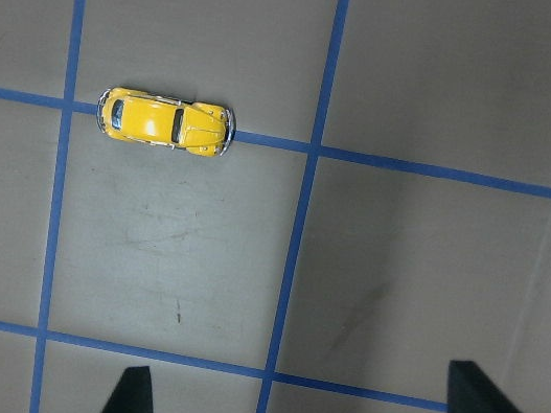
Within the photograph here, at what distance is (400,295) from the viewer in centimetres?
49.1

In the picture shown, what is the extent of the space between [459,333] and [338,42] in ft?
1.027

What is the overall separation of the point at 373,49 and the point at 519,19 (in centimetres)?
13.3

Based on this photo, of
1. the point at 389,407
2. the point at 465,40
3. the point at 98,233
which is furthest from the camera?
the point at 389,407

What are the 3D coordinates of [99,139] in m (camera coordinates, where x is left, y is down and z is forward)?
(0.171, -0.065, 0.465)

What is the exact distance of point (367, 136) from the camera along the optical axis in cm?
46.3

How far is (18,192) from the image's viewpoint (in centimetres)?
47.3

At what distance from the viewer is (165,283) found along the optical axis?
0.490 meters

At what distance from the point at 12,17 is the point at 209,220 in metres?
0.267

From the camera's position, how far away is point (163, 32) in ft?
1.465

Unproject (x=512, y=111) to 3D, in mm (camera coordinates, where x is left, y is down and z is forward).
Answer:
(-222, -89, 459)

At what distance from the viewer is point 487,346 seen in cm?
50.2

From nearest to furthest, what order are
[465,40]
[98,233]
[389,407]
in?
1. [465,40]
2. [98,233]
3. [389,407]

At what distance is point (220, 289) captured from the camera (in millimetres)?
491

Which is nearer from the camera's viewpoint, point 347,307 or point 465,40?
point 465,40

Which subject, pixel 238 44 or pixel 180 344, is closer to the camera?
pixel 238 44

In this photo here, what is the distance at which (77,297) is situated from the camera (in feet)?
1.617

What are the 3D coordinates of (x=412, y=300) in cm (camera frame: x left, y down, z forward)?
(-13.7, 9.5, 49.2)

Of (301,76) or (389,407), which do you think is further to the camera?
(389,407)

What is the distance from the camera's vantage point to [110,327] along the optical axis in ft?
1.636

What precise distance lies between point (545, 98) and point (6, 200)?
1.736 feet

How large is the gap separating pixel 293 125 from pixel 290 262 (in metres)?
0.136

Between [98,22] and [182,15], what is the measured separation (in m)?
0.079
